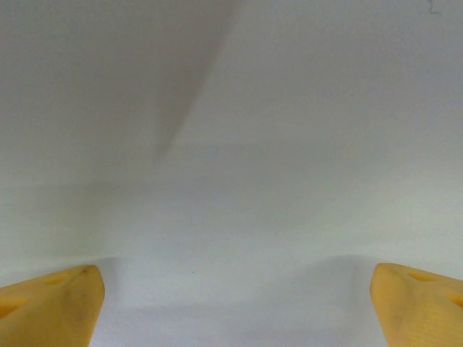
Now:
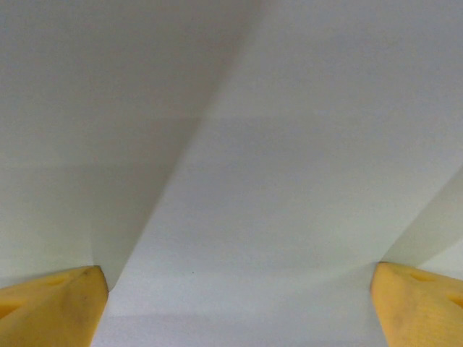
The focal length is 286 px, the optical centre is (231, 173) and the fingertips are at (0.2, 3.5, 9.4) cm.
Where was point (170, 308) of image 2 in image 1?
[164, 300]
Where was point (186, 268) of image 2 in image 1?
[181, 265]
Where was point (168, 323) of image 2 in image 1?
[163, 314]
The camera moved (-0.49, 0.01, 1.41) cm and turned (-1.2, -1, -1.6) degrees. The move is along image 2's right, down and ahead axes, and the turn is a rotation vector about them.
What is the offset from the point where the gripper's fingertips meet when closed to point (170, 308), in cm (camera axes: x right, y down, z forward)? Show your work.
Same point in image 1: (164, 300)
Lens distortion: small
Corrected for the turn = (164, 300) rotated by (1.2, 1, 1.6) degrees = (166, 291)
Parallax in y = 291 - 308 = -17 px
Pixels from centre = 291 - 173 = 118 px
Depth = (focal length * move down - pixels from centre * move ahead) / parallax = (286 * 0.01 - 118 * 1.41) / (-17) = (2.86 - 166.38) / (-17) = -163.52 / (-17) = 9.6 cm
Right of the camera = (x - centre x) * depth / focal length = (170 - 231) * 9.6 / 286 = -2.0 cm
Down from the camera = (y - centre y) * depth / focal length = (308 - 173) * 9.6 / 286 = 4.5 cm
Offset = (right, down, depth) - fingertips = (-2.0, 4.5, 9.6) - (0.2, 3.5, 9.4) = (-2.2, 1.0, 0.2) cm
Is that point where the fingertips would close? maybe
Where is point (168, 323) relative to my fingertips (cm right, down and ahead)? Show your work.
Same point in image 1: (163, 314)
Lens distortion: small
Corrected for the turn = (163, 314) rotated by (1.2, 1, 1.6) degrees = (165, 304)
Parallax in y = 304 - 323 = -19 px
Pixels from centre = 304 - 173 = 131 px
Depth = (focal length * move down - pixels from centre * move ahead) / parallax = (286 * 0.01 - 131 * 1.41) / (-19) = (2.86 - 184.71) / (-19) = -181.85 / (-19) = 9.6 cm
Right of the camera = (x - centre x) * depth / focal length = (168 - 231) * 9.6 / 286 = -2.1 cm
Down from the camera = (y - centre y) * depth / focal length = (323 - 173) * 9.6 / 286 = 5.0 cm
Offset = (right, down, depth) - fingertips = (-2.1, 5.0, 9.6) - (0.2, 3.5, 9.4) = (-2.3, 1.5, 0.2) cm
Is that point where the fingertips would close? maybe
